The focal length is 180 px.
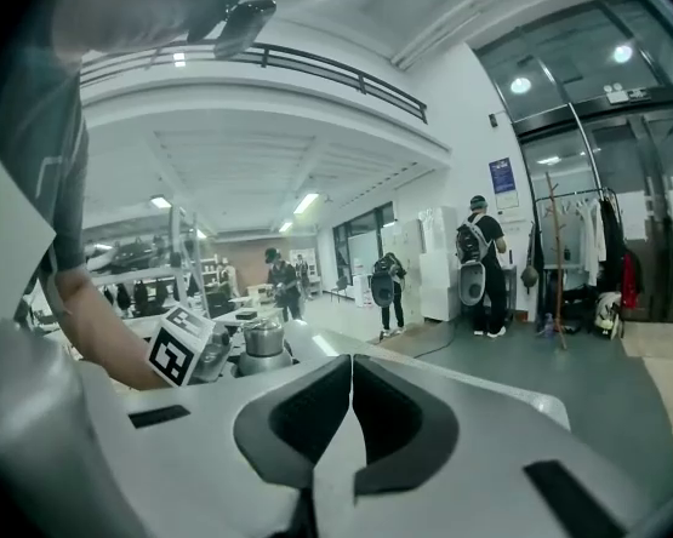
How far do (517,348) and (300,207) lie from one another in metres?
4.17

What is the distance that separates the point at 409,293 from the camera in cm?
300.5

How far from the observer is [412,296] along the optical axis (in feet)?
9.62

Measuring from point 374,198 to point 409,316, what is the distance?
287.4cm

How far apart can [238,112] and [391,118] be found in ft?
5.37

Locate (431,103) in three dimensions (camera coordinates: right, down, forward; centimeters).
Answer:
(162.8, -298.9, 234.4)

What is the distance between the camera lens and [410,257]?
2896mm

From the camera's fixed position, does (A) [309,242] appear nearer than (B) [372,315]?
No

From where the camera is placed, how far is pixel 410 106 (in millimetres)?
2315

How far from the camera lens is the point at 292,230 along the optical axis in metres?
5.54

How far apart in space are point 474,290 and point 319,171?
2984 mm

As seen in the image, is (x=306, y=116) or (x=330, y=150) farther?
(x=330, y=150)

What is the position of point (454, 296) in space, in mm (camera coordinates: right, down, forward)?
(1684, 401, 2318)

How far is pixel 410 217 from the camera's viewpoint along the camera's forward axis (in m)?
3.32

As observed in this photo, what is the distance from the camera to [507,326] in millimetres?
1726

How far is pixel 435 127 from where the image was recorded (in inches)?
95.12

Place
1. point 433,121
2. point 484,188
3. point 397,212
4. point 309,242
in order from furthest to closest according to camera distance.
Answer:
point 309,242 > point 397,212 > point 433,121 > point 484,188
